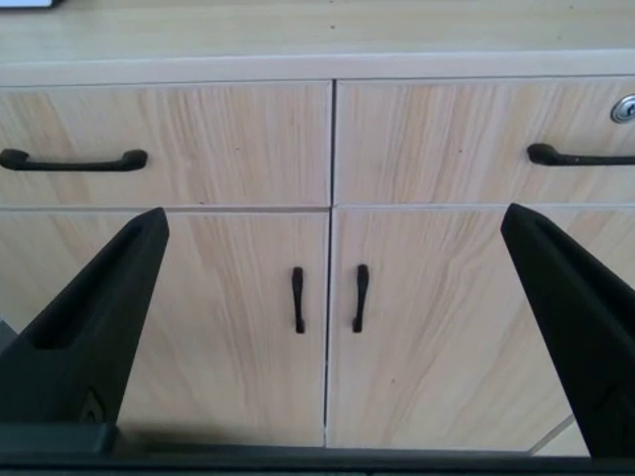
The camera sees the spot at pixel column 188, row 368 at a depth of 781 mm.
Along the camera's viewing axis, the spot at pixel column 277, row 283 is 560 mm out.
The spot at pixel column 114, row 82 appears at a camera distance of 328 mm.
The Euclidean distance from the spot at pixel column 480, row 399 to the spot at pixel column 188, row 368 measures 564 mm.
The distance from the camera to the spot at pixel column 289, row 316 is 629 mm.
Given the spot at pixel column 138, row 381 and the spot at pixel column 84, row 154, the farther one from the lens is the spot at pixel column 138, row 381.
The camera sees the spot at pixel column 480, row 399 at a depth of 853 mm.
